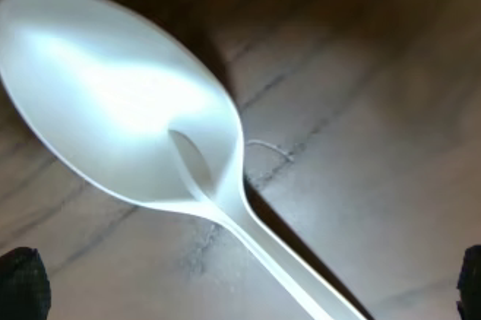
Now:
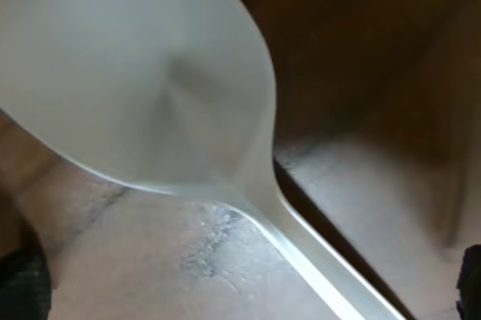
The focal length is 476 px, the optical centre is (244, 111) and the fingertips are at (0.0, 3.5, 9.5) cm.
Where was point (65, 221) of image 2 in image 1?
[90, 230]
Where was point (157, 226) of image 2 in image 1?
[159, 234]
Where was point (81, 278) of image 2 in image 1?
[100, 275]
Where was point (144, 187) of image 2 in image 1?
[149, 205]
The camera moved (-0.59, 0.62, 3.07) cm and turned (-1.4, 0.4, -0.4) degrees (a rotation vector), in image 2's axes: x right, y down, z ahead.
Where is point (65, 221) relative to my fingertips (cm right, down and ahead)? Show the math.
Same point in image 1: (90, 230)
Lens distortion: small
With the camera's turn undone = (90, 230) rotated by (1.4, -0.4, 0.4) degrees = (86, 217)
Shift in x = 86 - 65 = 21 px
Pixels from centre = 86 - 244 = -158 px
Depth = (focal length × move right - pixels from centre × move ahead) / shift = (476 × (-0.59) - (-158) × 3.07) / 21 = (-280.84 - (-485.06)) / 21 = 204.22 / 21 = 9.7 cm
Right of the camera = (x - centre x) × depth / focal length = (65 - 244) × 9.7 / 476 = -3.6 cm
Down from the camera = (y - centre y) × depth / focal length = (221 - 111) × 9.7 / 476 = 2.2 cm
From the fingertips = (right, down, depth) - fingertips = (-3.6, 2.2, 9.7) - (0.0, 3.5, 9.5) = (-3.6, -1.3, 0.2) cm
Between the fingers? maybe
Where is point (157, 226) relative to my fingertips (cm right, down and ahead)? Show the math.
Same point in image 1: (159, 234)
Lens distortion: small
With the camera's turn undone = (159, 234) rotated by (1.4, -0.4, 0.4) degrees = (155, 221)
Shift in y = 221 - 226 = -5 px, too small to triangulate
Depth ≈ 9.2 cm
Right of the camera = (x - centre x) × depth / focal length = (157 - 244) × 9.2 / 476 = -1.7 cm
Down from the camera = (y - centre y) × depth / focal length = (226 - 111) × 9.2 / 476 = 2.2 cm
From the fingertips = (right, down, depth) - fingertips = (-1.7, 2.2, 9.2) - (0.0, 3.5, 9.5) = (-1.7, -1.3, -0.3) cm
Between the fingers? maybe
